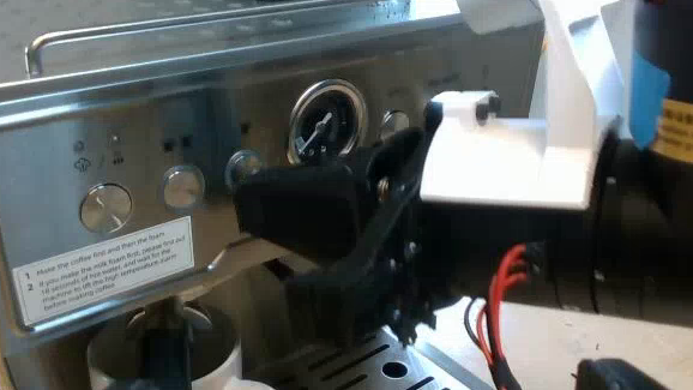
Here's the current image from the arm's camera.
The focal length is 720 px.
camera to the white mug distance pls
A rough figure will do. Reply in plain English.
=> Around 15 inches.
